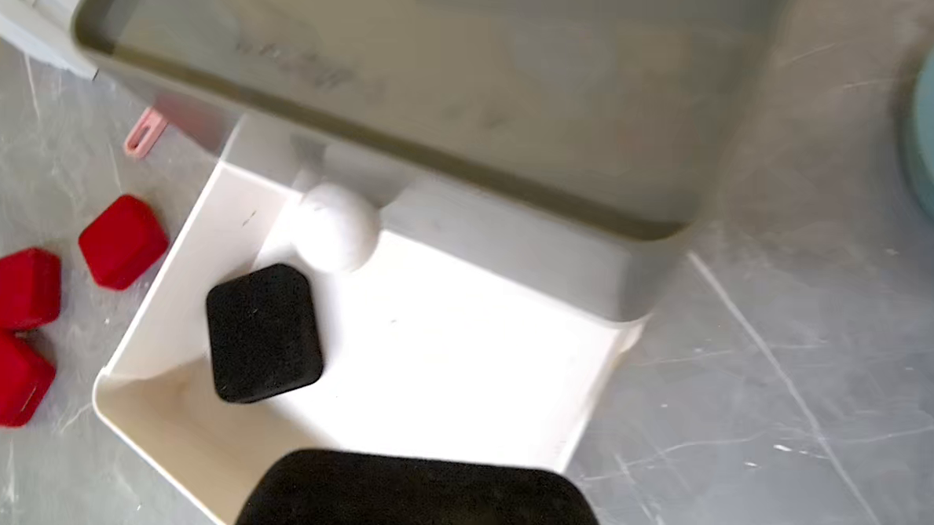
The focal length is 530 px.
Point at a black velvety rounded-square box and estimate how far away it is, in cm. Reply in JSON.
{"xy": [261, 315], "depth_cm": 26.9}
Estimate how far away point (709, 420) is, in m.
0.29
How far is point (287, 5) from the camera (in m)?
0.16
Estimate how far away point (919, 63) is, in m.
0.30
